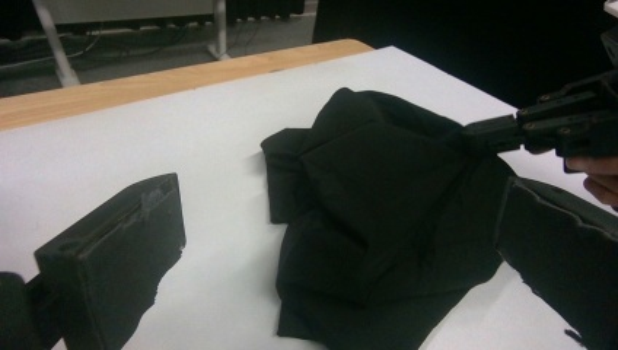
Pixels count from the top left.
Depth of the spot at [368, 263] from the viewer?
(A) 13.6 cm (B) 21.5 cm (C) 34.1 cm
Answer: (B)
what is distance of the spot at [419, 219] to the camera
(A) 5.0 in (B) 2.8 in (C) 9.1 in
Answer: (C)
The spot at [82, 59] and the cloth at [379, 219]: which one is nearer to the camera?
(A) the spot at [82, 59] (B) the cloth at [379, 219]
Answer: (B)
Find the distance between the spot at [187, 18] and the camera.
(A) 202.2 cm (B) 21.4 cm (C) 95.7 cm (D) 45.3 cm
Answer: (A)
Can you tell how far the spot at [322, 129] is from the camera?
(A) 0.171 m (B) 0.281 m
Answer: (B)
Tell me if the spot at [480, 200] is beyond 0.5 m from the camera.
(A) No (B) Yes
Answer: (A)
